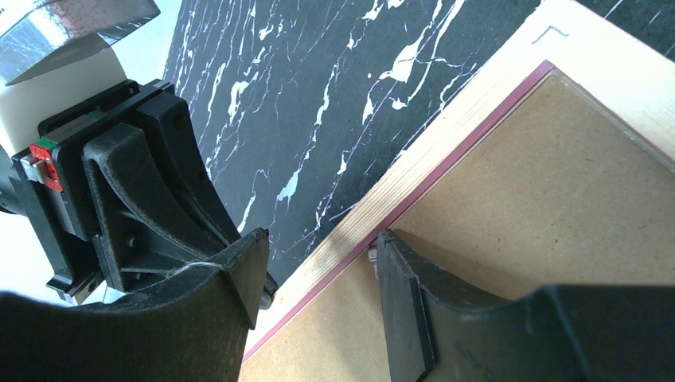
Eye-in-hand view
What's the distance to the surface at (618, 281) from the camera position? 9.4 centimeters
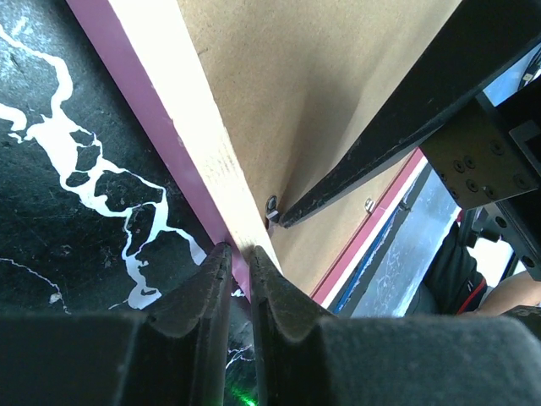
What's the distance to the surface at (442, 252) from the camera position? 104.5 centimeters
